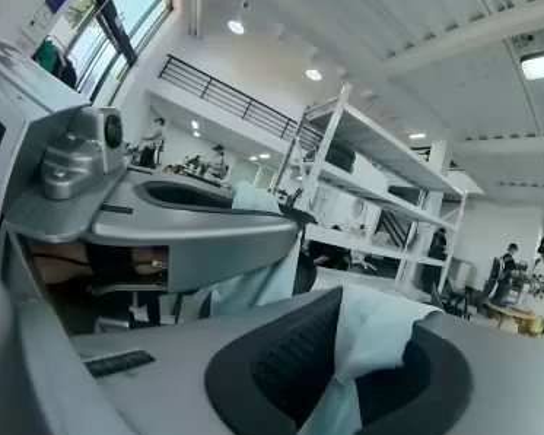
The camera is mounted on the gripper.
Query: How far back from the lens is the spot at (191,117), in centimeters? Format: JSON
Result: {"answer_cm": 699.4}
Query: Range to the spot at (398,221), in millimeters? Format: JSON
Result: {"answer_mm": 5758}
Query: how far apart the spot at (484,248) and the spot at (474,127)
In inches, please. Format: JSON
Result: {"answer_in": 149.5}
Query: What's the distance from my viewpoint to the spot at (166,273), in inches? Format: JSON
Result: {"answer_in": 3.8}
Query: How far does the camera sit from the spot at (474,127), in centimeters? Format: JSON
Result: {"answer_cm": 196.0}
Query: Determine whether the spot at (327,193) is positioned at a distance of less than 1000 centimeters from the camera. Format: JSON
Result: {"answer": true}
